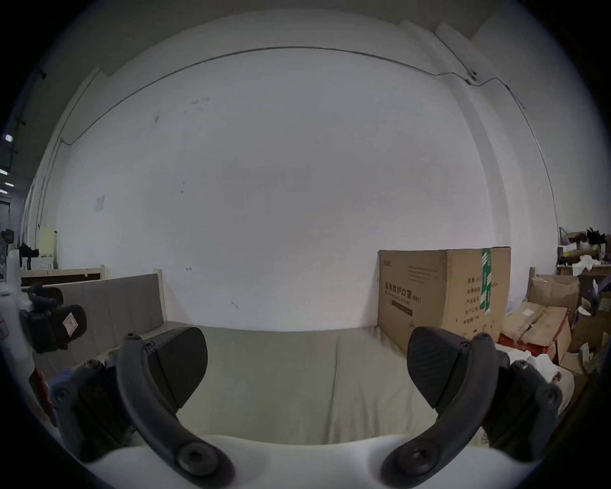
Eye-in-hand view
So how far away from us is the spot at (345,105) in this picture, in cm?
114.4
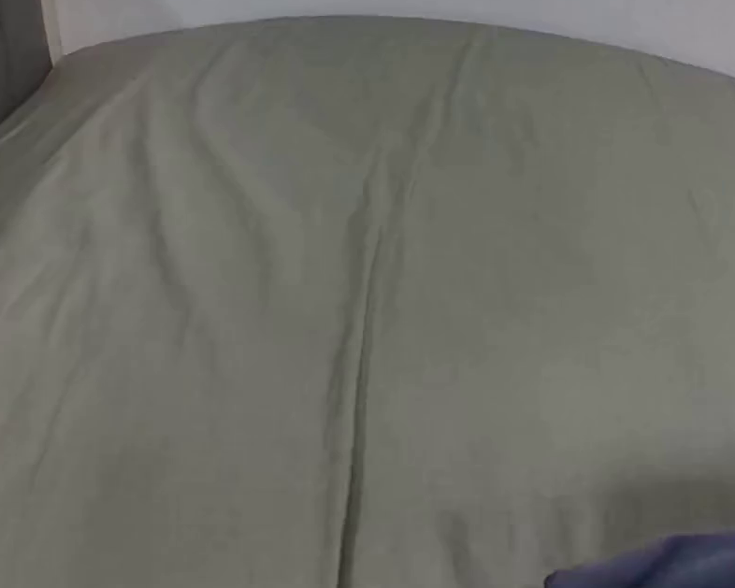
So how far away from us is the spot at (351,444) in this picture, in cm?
28.0
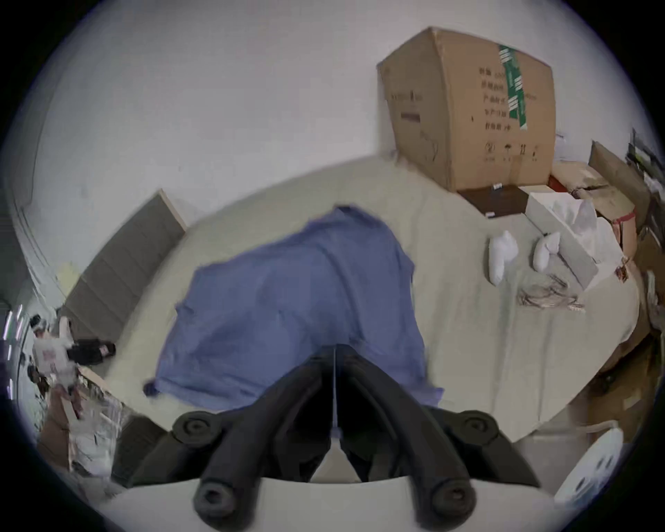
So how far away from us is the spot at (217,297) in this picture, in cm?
47.3
